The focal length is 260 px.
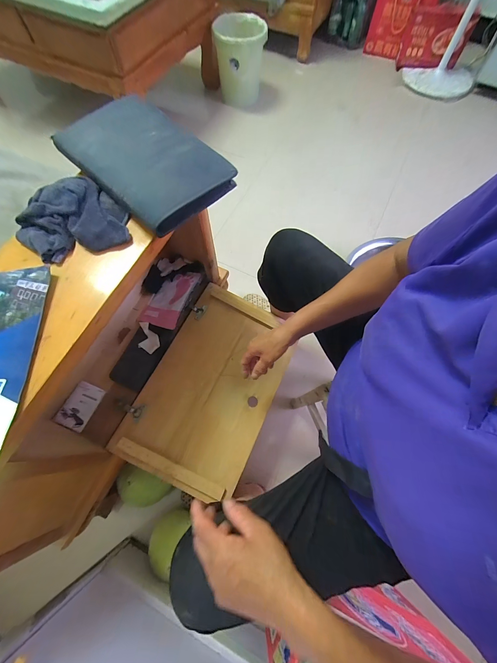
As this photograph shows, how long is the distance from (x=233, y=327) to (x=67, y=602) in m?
0.618

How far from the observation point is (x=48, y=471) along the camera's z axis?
16.29 inches

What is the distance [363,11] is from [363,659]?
8.653 feet

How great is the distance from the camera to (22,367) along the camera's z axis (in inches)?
12.33

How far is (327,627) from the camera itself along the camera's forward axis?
226mm

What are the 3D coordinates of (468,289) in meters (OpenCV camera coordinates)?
(0.171, -0.033, 0.203)

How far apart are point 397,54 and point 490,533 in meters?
2.355

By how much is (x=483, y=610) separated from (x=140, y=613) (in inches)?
24.94

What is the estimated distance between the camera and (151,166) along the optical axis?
1.291 ft

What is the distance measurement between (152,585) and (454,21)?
2772 mm

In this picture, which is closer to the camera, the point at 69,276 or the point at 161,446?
the point at 69,276

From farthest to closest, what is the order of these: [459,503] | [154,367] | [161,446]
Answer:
[154,367] > [161,446] > [459,503]

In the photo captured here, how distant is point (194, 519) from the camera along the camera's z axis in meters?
0.297

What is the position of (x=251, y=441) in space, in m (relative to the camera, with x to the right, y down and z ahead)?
(0.007, 0.265, 0.632)

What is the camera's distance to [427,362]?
8.59 inches

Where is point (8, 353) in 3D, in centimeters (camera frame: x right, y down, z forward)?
(-29.1, 2.6, 31.8)

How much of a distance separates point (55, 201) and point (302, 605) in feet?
1.833

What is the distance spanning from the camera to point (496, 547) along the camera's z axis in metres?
0.153

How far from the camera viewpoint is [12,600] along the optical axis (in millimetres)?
671

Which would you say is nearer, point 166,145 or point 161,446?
point 166,145

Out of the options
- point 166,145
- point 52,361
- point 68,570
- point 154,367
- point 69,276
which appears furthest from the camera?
point 68,570

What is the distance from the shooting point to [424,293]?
0.783 feet

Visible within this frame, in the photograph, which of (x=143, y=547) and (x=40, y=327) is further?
(x=143, y=547)
